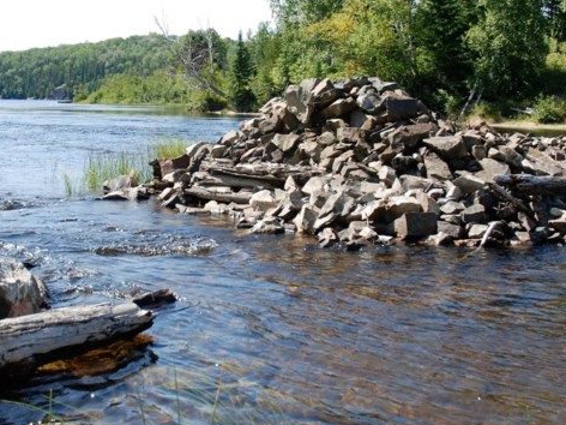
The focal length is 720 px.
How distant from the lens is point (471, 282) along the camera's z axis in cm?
951

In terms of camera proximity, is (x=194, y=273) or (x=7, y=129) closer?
(x=194, y=273)

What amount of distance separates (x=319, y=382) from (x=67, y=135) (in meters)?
35.4

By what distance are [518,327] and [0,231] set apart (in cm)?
910

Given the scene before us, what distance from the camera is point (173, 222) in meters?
14.1

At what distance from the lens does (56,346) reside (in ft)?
19.8

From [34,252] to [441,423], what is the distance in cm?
759

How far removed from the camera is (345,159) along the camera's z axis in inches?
598

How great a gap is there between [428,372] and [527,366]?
34.7 inches

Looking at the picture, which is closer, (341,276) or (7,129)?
(341,276)

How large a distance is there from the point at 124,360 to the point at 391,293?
3.74 metres

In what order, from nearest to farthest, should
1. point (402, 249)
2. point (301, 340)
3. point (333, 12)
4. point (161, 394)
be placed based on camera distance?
point (161, 394) → point (301, 340) → point (402, 249) → point (333, 12)

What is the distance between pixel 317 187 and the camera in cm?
1406

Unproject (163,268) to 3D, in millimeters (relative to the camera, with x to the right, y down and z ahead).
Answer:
(-1711, 791, 10264)

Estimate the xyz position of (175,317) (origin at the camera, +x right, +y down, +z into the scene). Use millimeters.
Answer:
(-1172, 1134, 7841)

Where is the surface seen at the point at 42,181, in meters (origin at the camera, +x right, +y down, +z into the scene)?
(-6.78, -0.86, 19.92)

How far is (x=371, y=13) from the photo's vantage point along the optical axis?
1919 inches

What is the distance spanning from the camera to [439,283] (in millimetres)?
9427

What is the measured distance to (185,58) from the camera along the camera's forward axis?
155 ft

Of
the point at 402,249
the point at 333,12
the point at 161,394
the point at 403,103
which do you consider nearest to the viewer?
the point at 161,394

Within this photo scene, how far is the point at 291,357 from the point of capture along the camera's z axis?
666 cm

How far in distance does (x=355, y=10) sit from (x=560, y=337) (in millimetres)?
46378

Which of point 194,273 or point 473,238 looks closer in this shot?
point 194,273
